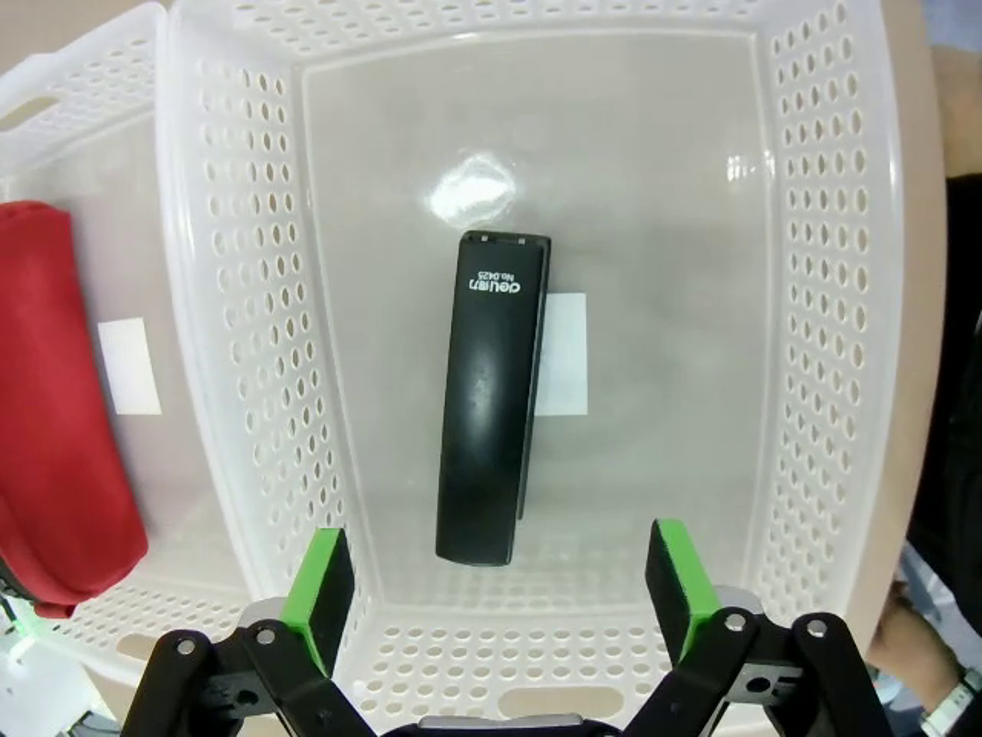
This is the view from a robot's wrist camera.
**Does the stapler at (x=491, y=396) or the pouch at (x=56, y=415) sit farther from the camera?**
pouch

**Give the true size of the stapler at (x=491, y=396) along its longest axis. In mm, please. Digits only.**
115

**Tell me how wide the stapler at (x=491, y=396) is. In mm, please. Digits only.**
29

